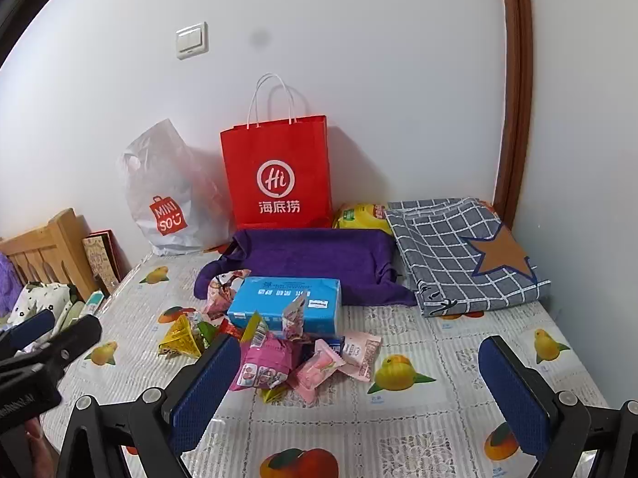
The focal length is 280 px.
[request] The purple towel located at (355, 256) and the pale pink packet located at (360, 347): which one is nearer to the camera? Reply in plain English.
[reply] The pale pink packet is nearer.
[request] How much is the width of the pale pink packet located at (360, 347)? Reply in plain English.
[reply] Around 4.5 cm across.
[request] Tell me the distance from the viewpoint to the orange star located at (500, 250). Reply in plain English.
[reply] Looks like 52.3 cm.
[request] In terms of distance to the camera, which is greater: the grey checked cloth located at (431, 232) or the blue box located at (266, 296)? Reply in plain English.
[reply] The grey checked cloth, I'd say.
